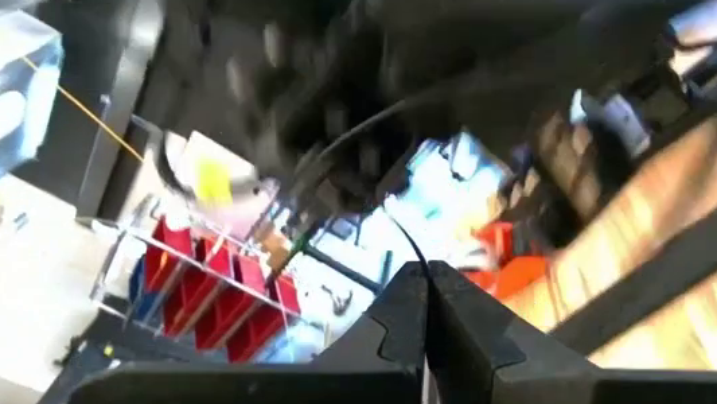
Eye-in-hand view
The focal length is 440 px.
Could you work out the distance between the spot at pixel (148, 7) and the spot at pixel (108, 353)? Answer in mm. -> ~2454 mm.
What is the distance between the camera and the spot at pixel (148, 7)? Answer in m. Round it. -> ~3.31 m.
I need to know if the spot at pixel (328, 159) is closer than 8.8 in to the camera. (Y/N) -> Y.
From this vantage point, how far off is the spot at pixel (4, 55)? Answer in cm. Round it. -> ~297 cm.
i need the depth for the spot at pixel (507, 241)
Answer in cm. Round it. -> ~56 cm.
